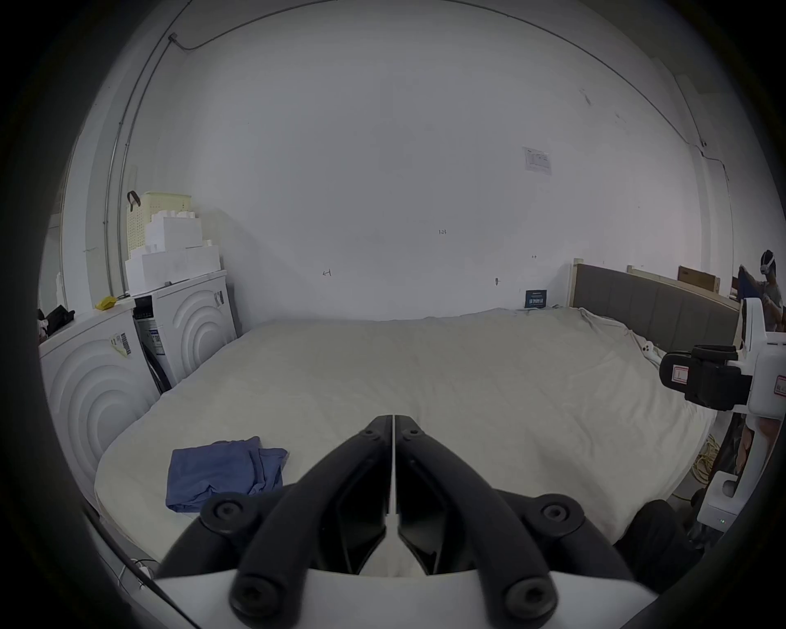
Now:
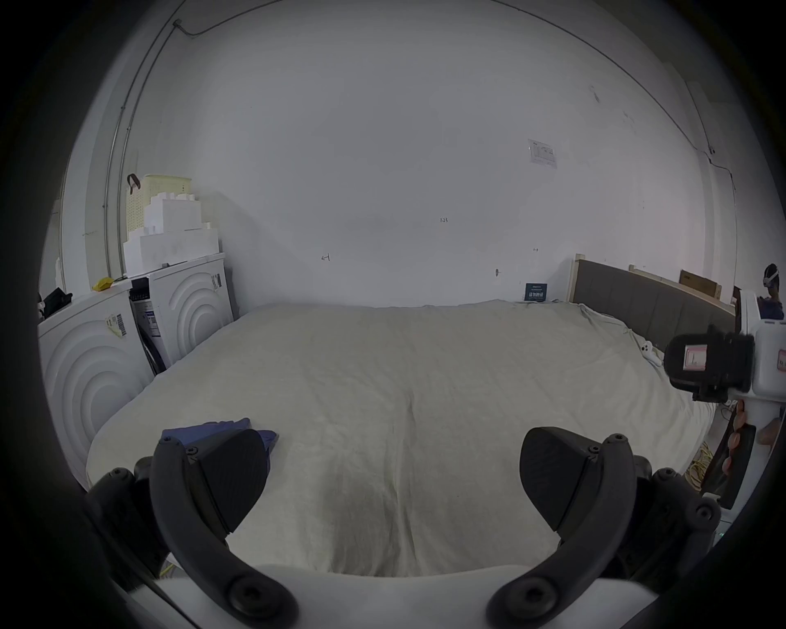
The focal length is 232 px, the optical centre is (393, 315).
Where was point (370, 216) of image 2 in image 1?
[369, 231]
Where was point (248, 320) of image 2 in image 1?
[252, 337]
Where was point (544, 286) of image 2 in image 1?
[544, 293]
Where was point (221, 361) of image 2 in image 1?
[227, 379]
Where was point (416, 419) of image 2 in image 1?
[424, 431]
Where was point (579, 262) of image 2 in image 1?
[577, 266]
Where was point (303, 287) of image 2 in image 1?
[305, 303]
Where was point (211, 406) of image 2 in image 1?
[220, 425]
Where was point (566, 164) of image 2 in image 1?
[560, 169]
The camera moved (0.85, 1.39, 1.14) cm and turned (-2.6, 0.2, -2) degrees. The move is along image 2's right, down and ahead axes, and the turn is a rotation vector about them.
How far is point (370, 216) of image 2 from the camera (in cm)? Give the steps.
Match in image 1: (369, 231)
Lens distortion: small
With the camera's turn undone = (369, 231) rotated by (2.6, -0.2, 2) degrees = (371, 218)
Disparity in y = 218 - 216 = 2 px, too small to triangulate
Estimated depth: about 115.5 cm
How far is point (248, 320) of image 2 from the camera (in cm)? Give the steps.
Match in image 1: (252, 337)
Lens distortion: too large to triangulate
Estimated depth: about 98.9 cm
